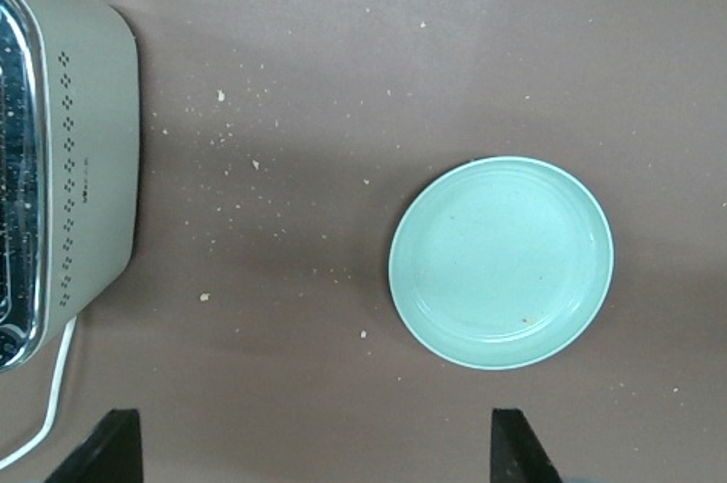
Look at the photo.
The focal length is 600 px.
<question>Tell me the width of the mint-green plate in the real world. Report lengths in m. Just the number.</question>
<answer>0.199</answer>
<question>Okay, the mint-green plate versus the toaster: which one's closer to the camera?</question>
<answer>toaster</answer>
